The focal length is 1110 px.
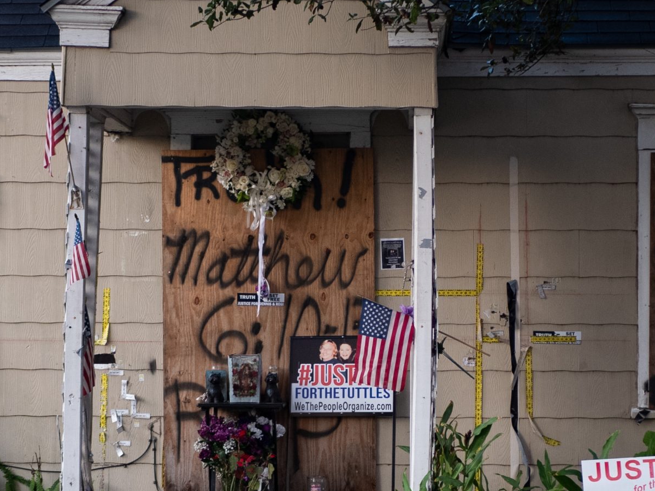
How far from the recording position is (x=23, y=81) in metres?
7.67

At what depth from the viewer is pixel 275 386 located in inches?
293

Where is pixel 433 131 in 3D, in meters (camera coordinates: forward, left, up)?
(6.53, -0.63, 0.67)

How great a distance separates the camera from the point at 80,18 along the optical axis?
634 cm

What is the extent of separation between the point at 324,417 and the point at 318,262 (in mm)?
1051

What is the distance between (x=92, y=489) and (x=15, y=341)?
1288 mm

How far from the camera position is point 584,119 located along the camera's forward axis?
24.5ft

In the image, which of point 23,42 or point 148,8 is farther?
point 23,42

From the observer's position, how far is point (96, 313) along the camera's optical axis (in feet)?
25.2

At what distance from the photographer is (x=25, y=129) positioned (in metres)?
7.69

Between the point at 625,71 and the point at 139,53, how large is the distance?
10.7ft

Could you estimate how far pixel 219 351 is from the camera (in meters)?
7.58

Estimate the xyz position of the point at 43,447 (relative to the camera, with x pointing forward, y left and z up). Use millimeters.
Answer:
(7607, 1937, -1380)

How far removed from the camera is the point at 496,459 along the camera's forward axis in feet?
24.2

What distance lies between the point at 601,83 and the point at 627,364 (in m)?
1.91

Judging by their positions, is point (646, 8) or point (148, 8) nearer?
point (148, 8)

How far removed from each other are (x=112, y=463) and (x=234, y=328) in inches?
48.8

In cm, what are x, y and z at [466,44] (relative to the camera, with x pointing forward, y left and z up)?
(737, -92, 134)

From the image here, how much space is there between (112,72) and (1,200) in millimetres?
1759

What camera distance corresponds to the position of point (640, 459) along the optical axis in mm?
5671
